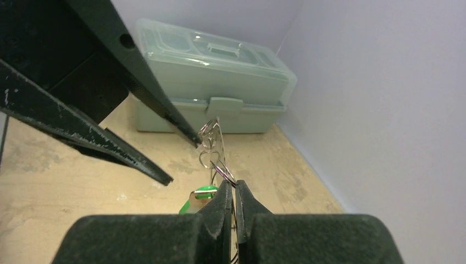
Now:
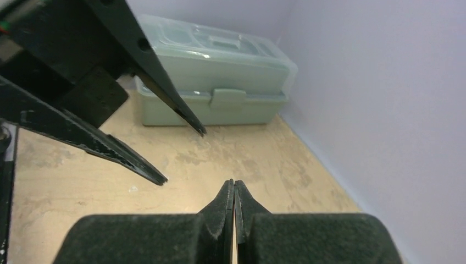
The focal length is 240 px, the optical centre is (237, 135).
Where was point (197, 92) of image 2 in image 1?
[193, 100]
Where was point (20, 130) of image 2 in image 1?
[8, 130]
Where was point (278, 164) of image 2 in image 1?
[273, 175]
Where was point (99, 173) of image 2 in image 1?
[87, 179]
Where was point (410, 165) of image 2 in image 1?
[407, 183]
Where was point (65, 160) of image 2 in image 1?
[52, 165]
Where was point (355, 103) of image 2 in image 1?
[354, 117]
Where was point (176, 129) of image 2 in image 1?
[171, 136]
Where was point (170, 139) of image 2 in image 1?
[163, 146]
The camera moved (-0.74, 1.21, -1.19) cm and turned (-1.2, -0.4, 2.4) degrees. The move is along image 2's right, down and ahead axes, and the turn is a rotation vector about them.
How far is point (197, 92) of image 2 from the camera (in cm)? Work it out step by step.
Same point in image 1: (193, 100)
Lens distortion: small
With the camera's turn undone = (193, 100) rotated by (1.2, 0.4, -2.4) degrees = (193, 97)
Parallax in y = 97 - 92 = 5 px, too small to triangulate
Estimated depth ≈ 57.7 cm
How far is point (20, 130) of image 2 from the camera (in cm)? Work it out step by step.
Same point in image 1: (8, 130)
Lens distortion: small
With the camera's turn undone = (8, 130) rotated by (1.2, 0.4, -2.4) degrees = (11, 135)
Parallax in x = 11 - 20 = -9 px, too small to triangulate
Estimated depth ≈ 48.4 cm
